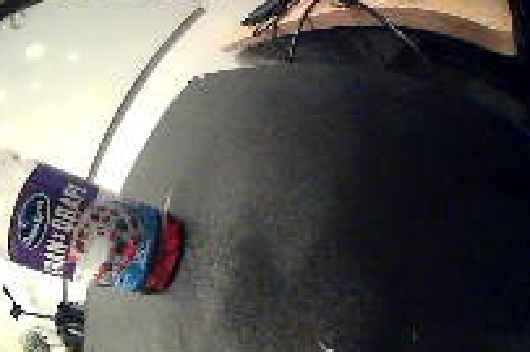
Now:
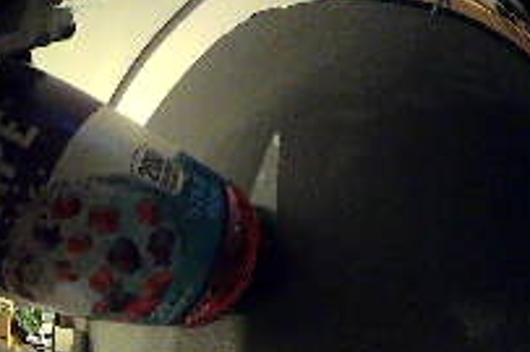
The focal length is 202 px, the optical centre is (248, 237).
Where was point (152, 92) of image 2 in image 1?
[125, 157]
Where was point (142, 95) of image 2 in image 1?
[117, 161]
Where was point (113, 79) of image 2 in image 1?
[91, 150]
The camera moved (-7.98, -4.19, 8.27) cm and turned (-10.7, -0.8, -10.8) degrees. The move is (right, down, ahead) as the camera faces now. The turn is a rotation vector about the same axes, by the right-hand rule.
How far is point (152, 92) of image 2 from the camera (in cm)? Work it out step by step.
In image 1: (125, 157)
Lens distortion: too large to triangulate
Estimated depth ~ 51.7 cm
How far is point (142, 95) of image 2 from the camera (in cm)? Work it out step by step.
In image 1: (117, 161)
Lens distortion: too large to triangulate
Estimated depth ~ 51.3 cm
